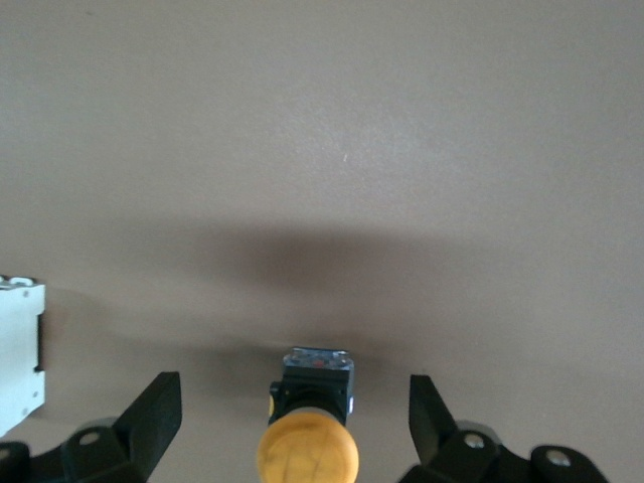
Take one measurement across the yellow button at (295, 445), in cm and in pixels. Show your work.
Physical span ~ 3.6 cm
Edges: (259, 445), (355, 445)
Span in the image = 355 - 259 = 96 px
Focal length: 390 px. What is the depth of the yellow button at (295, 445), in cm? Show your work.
Depth = focal length * physical span / span in the image = 390 * 3.6 / 96 = 14.6 cm
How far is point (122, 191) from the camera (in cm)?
21.3
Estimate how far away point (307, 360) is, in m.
0.208
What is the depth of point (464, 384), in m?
0.219
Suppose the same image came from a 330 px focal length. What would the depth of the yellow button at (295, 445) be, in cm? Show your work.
Depth = focal length * physical span / span in the image = 330 * 3.6 / 96 = 12.4 cm
